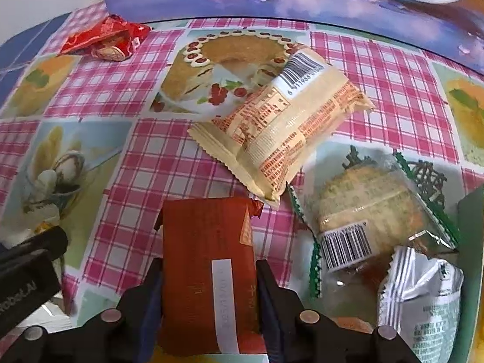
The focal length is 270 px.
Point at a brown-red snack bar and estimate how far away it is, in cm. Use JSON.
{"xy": [209, 267], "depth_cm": 10.7}
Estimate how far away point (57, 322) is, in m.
0.134
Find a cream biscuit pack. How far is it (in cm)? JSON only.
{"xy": [282, 124], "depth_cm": 12.4}
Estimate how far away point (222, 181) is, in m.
0.158
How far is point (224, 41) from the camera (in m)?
0.211
